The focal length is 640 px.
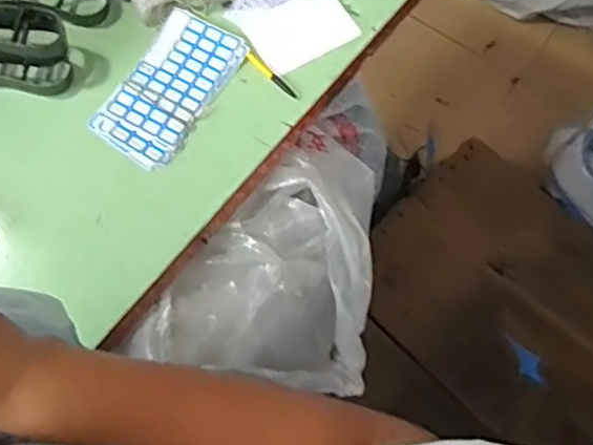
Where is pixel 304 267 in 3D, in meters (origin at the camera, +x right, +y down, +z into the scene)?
(0.008, 0.060, 0.926)

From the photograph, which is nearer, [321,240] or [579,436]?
[321,240]

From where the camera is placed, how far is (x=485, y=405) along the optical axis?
4.796 feet

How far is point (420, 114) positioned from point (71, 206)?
1.217m

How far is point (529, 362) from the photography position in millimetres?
1464

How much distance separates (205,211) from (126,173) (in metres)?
0.120

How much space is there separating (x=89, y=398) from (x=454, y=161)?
1.382 m

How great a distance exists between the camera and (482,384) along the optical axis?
148.4cm

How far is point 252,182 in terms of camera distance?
88.8 centimetres

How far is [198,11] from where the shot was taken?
92.6 cm

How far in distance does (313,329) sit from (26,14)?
0.628 metres

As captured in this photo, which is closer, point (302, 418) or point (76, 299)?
point (302, 418)

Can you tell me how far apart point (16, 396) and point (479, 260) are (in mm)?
1356

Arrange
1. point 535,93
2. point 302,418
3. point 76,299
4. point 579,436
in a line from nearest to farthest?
point 302,418, point 76,299, point 579,436, point 535,93

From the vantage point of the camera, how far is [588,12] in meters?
1.825

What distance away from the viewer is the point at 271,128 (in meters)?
0.885

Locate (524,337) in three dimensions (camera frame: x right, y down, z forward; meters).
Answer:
(0.467, 0.233, 1.486)

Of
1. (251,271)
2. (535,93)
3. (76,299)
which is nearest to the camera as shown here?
(76,299)

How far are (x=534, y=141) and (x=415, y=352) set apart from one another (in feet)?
2.061

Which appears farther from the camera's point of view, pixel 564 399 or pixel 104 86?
pixel 564 399

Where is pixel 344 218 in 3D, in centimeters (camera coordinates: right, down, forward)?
(6.3, -0.8, 91.6)

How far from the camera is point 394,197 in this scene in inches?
63.25

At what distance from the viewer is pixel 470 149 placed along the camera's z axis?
62.66 inches
